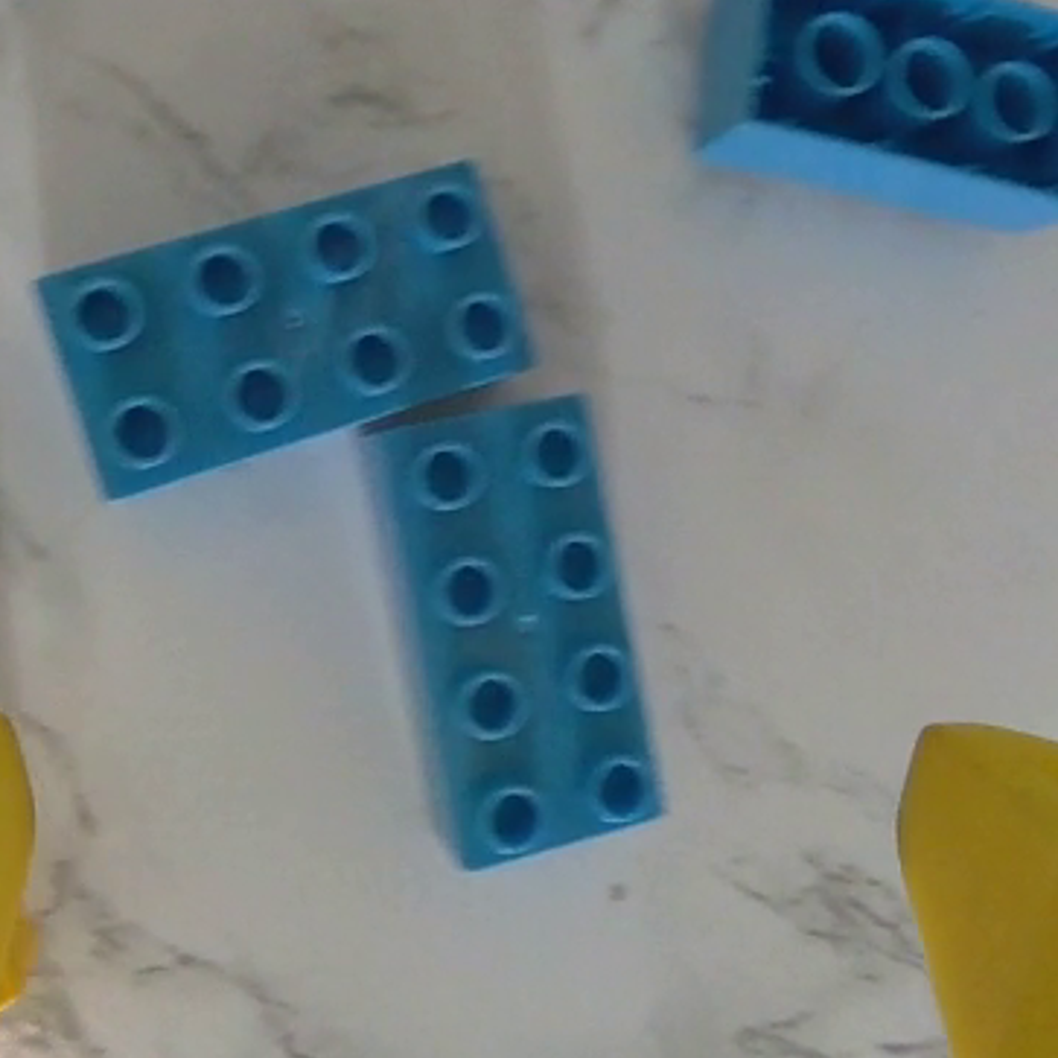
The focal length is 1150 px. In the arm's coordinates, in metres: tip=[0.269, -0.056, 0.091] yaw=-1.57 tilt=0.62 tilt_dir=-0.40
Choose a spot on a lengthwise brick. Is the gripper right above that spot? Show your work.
Lengthwise brick: at (517, 619)
Where the gripper would land: (322, 643)
Error right in the image ≈ 0.024 m
Error up in the image ≈ 0.006 m
Image right, in the arm's axes = (cos(yaw), sin(yaw)) = (cos(-1.57), sin(-1.57)) = (0.001, -1.000)
Image up, in the arm's axes = (-sin(yaw), cos(yaw)) = (1.000, 0.001)
Move = error right * image right + error up * image up = 0.024 * (0.001, -1.000) + 0.006 * (1.000, 0.001) = (0.006, -0.024) m
Goal = tip + move = (0.269, -0.056) + (0.006, -0.024) = (0.275, -0.080) m
Distance to move = sqrt(0.006^2 + (-0.024)^2) = 0.025 m
Lined up (within 0.02 m)? 0.025 >= 0.02, so no
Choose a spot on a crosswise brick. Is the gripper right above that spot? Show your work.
Crosswise brick: at (292, 324)
Where the gripper would land: (322, 643)
Error right in the image ≈ -0.008 m
Error up in the image ≈ 0.046 m
Image right, in the arm's axes = (cos(yaw), sin(yaw)) = (cos(-1.57), sin(-1.57)) = (0.001, -1.000)
Image up, in the arm's axes = (-sin(yaw), cos(yaw)) = (1.000, 0.001)
Move = error right * image right + error up * image up = -0.008 * (0.001, -1.000) + 0.046 * (1.000, 0.001) = (0.046, 0.008) m
Goal = tip + move = (0.269, -0.056) + (0.046, 0.008) = (0.315, -0.048) m
Distance to move = sqrt(0.046^2 + 0.008^2) = 0.047 m
Lined up (within 0.02 m)? 0.047 >= 0.02, so no
